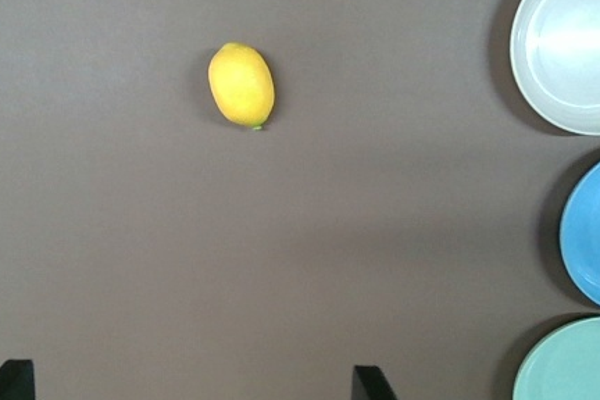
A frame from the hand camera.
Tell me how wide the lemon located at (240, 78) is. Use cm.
6.1cm.

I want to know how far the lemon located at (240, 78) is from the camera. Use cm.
52.7cm.

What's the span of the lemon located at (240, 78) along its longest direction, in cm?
9.3cm.

